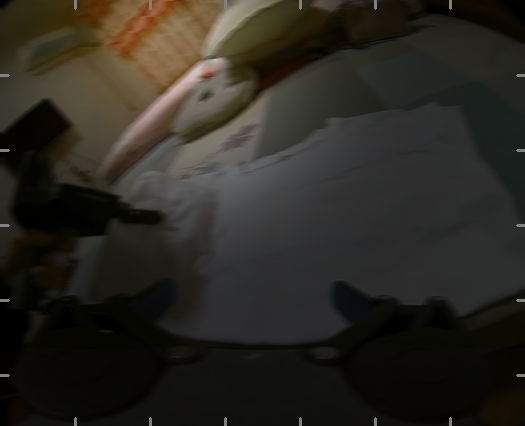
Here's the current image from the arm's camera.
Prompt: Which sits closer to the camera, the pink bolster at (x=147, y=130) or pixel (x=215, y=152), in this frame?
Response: pixel (x=215, y=152)

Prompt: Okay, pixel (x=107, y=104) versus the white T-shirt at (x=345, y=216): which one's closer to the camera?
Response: the white T-shirt at (x=345, y=216)

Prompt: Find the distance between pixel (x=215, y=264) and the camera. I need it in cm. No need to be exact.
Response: 29 cm

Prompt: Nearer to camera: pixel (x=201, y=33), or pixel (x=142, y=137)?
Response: pixel (x=142, y=137)

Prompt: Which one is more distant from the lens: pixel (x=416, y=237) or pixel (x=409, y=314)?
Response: pixel (x=416, y=237)

